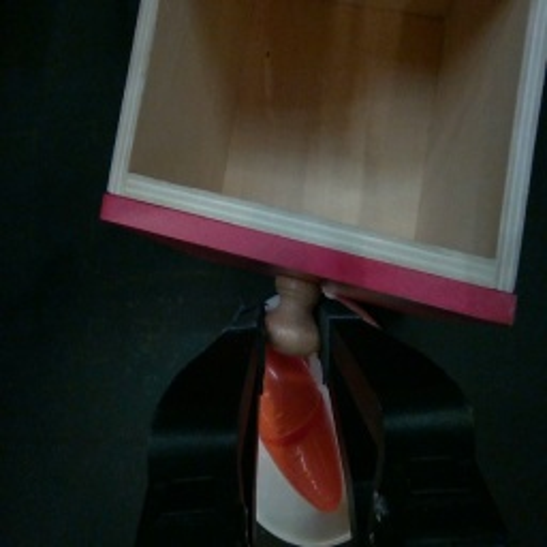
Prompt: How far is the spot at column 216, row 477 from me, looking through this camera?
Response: 0.070 m

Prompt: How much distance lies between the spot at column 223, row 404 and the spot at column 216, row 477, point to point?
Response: 0.011 m

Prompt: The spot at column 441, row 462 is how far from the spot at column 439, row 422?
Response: 0.006 m

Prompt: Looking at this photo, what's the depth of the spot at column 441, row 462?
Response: 0.071 m

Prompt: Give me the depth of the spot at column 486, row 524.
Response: 0.063 m

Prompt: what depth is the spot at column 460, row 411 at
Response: 0.073 m

